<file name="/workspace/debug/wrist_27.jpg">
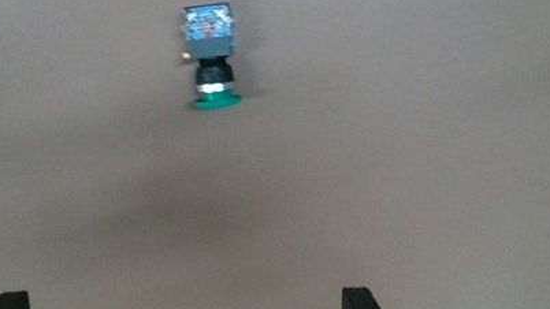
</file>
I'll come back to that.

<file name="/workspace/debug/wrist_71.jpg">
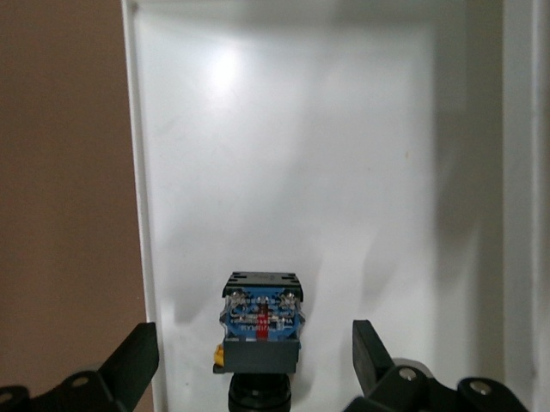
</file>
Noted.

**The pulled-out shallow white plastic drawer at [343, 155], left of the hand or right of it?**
right

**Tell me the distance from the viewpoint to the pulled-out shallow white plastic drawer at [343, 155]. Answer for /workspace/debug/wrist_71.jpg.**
about 21.1 cm

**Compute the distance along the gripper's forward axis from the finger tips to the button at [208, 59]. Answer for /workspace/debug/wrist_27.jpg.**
about 23.9 cm

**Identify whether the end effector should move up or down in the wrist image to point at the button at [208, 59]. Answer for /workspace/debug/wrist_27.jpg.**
up

